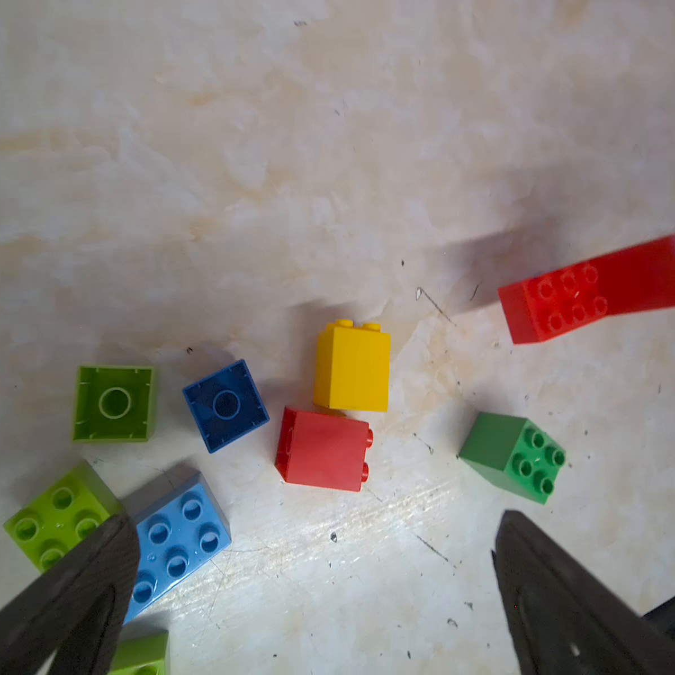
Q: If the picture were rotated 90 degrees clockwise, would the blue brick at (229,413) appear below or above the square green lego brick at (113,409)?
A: below
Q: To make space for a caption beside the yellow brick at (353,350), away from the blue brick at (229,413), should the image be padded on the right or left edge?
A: right
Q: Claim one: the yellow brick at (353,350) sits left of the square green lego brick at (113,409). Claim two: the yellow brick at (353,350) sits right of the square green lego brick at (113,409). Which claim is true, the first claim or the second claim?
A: the second claim
